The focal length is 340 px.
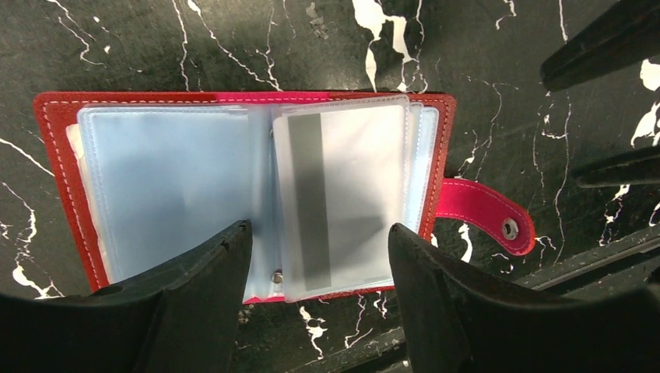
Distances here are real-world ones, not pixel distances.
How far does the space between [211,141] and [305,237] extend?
0.060 m

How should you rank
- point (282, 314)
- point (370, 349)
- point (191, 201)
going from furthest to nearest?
point (370, 349) > point (282, 314) > point (191, 201)

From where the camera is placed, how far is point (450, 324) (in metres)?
0.077

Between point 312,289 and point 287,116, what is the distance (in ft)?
0.286

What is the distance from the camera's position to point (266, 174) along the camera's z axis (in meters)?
0.139

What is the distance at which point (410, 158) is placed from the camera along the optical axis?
15.0 cm

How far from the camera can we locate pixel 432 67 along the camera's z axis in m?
0.144

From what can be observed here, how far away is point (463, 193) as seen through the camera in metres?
0.163

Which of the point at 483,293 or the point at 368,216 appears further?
the point at 368,216

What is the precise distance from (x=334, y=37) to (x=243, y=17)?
0.113 ft

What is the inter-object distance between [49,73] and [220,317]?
0.101 m

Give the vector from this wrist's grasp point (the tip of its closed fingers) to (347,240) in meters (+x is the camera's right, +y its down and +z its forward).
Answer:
(0.014, 0.007, 0.012)

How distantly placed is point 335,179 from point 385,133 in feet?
0.095

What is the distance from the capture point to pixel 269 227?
0.150 meters

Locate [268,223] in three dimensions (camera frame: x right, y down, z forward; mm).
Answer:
(-25, 15, 149)

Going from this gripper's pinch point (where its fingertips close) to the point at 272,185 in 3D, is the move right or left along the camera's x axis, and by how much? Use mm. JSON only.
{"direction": "left", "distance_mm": 20}

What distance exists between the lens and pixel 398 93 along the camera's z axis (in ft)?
0.469

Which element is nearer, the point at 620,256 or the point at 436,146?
the point at 436,146

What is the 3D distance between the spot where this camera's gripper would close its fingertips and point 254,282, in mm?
43

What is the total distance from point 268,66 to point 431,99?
0.230ft

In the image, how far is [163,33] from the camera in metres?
0.117

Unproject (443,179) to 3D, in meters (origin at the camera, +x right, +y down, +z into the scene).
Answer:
(0.059, -0.005, 0.165)

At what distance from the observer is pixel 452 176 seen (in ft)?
0.555

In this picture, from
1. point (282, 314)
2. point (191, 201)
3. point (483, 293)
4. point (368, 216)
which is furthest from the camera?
point (282, 314)

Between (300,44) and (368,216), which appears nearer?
(300,44)

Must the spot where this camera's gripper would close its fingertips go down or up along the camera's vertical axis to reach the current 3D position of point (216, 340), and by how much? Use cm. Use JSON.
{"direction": "down", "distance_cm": 2.8}

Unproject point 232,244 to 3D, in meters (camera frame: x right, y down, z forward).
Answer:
(-0.032, 0.019, 0.117)
